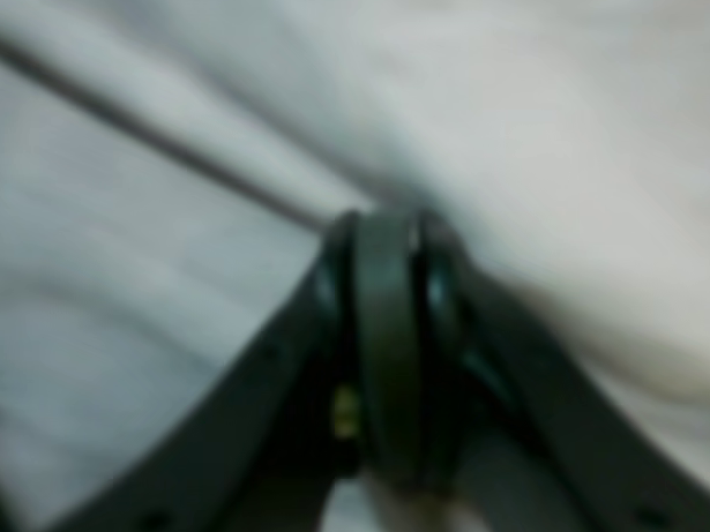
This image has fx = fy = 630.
Q: Work out how far the point at 255,259 is from the camera's viewpoint. Tell me briefly.
A: The scene depth at the point at 255,259 is 14.4 cm.
Q: The point at 566,291 is how far from the point at 30,241? Answer in a sentence.
A: Measured point to point, the point at 30,241 and the point at 566,291 are 12.7 cm apart.
Q: Would the point at 566,291 be more than 8 cm from the camera in this shot? Write 1 for yes and 0 for no.
A: 1
Q: Depth of the point at 118,284 from the viewer? Answer in a sentence.
A: From the viewpoint of this photo, the point at 118,284 is 15.7 cm away.
Q: Tell me how far into the scene the point at 463,311 sits, measured from the camera. Answer in a sentence.
A: The distance from the camera to the point at 463,311 is 9.3 cm.
Q: i need the depth for the point at 585,261
Answer in a sentence.
A: In this image, the depth of the point at 585,261 is roughly 12.0 cm.
